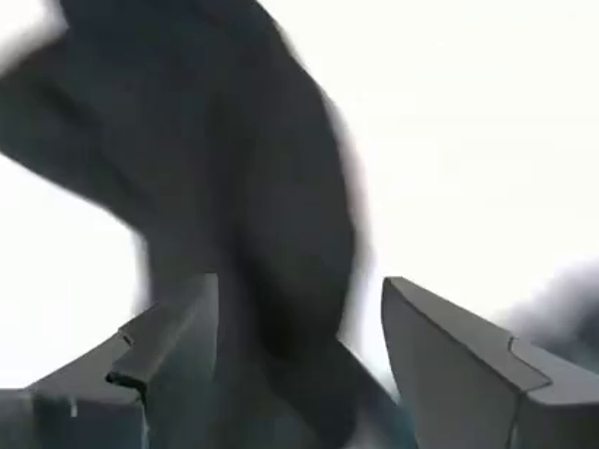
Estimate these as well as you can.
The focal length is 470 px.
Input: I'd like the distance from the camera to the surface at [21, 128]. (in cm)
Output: 34.2 centimeters.
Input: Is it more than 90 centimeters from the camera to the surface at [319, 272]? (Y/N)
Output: N.
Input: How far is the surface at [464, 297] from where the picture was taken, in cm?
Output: 38.0 centimeters.
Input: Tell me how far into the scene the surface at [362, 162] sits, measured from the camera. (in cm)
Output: 41.3 centimeters.
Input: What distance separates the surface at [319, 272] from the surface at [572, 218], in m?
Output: 0.236 meters.
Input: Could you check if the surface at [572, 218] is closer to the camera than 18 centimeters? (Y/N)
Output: N.
